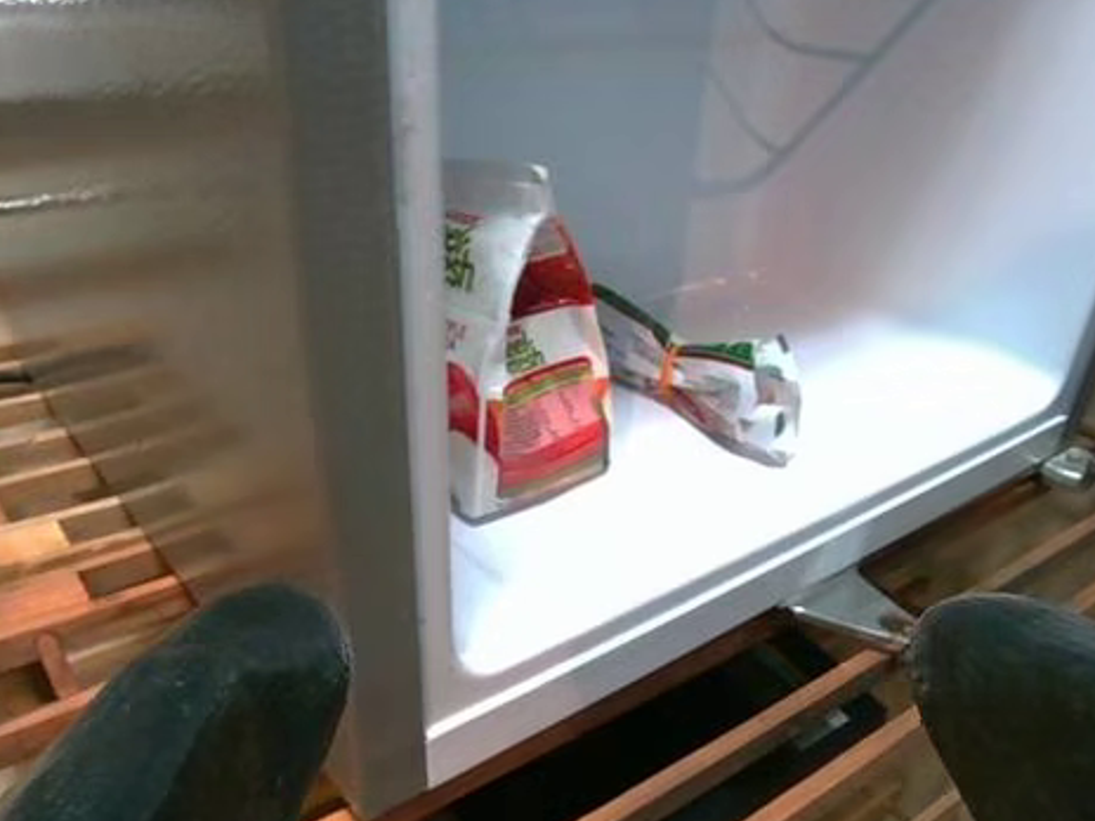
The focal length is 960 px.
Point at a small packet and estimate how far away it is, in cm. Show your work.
Location: (527, 359)
Edges: (522, 166), (530, 501)
Apparent size = √((530 - 522)² + (501 - 166)²) = 335 px
True size ≈ 11.8 cm
Depth = focal length · true size / apparent size = 960 · 11.8 / 335 = 33.8 cm
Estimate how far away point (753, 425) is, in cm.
40.1
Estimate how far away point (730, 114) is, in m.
0.51
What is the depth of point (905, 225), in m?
0.50
